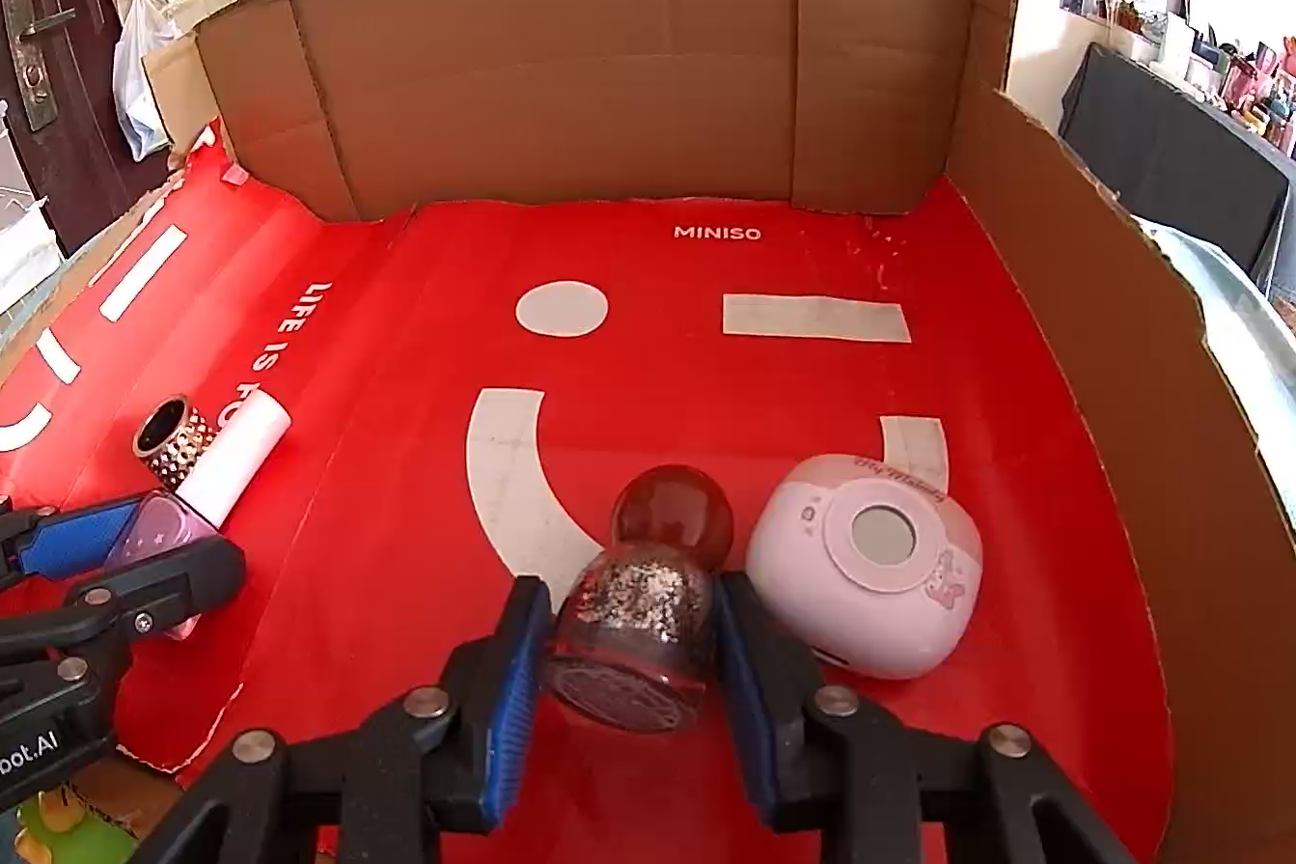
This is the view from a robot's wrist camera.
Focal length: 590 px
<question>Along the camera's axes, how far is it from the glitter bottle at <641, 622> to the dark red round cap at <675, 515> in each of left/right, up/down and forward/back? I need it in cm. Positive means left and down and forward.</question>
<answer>[-0.7, -1.6, 2.1]</answer>
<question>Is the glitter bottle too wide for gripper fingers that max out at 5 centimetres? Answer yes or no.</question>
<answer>no</answer>
